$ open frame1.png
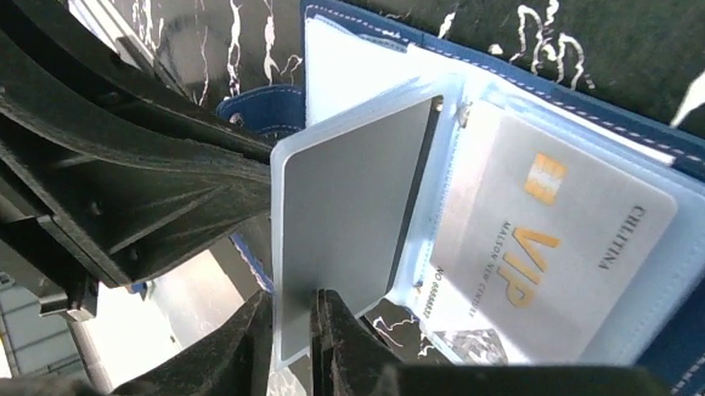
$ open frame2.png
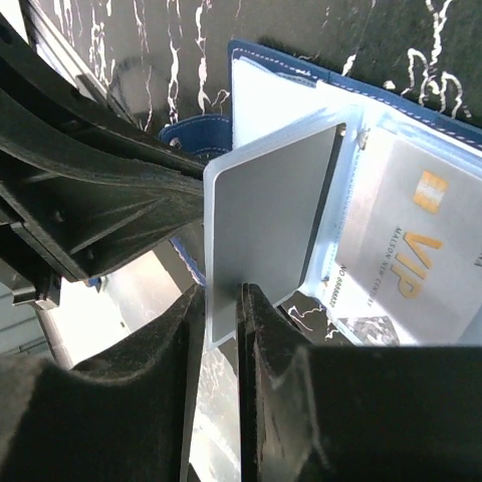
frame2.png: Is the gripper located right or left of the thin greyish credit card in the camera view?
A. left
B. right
A. left
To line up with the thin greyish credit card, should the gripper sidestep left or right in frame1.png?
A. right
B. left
A. right
